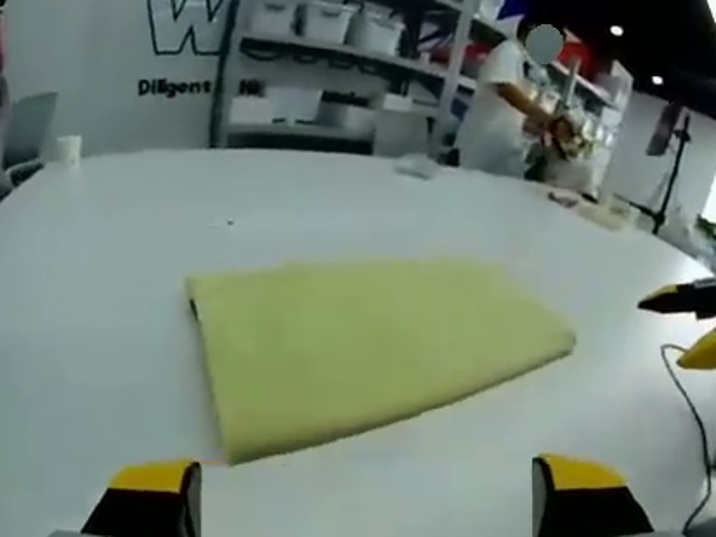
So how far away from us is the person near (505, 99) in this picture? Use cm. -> 147.8 cm.
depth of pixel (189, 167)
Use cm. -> 75.8 cm.
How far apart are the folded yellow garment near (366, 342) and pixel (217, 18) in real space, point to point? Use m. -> 2.677 m.
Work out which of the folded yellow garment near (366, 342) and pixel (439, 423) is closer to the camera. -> Pixel (439, 423).
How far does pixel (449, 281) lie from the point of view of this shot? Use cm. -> 44.6 cm.
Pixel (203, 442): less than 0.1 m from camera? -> No.
